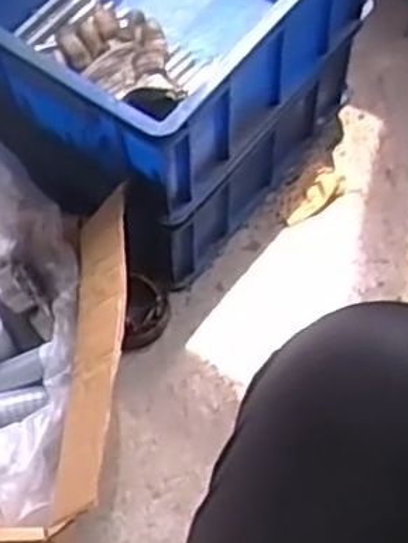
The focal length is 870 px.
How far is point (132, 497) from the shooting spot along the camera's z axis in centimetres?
89.1

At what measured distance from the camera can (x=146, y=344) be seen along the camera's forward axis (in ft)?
3.204

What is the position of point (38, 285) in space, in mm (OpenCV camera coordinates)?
(-185, 17, 970)

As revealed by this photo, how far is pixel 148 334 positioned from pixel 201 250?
119 millimetres

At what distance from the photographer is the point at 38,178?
99.2cm

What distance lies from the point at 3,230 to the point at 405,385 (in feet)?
1.986

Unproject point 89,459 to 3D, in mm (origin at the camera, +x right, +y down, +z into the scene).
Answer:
(-98, 160, 724)

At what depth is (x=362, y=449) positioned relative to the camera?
0.403 meters

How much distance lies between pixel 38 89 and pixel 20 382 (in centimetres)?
30.3

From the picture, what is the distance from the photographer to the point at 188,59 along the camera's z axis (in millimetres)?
1015

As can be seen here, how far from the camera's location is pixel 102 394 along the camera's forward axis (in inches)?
30.20

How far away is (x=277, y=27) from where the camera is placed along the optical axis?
87.8 cm

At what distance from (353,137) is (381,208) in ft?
0.385

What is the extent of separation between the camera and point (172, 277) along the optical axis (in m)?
1.006

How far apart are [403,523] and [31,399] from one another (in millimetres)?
568

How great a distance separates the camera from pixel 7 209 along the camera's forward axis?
923mm

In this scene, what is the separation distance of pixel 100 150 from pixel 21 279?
0.523 feet

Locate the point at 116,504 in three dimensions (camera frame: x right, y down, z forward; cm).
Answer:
(-9.2, 24.5, 88.8)
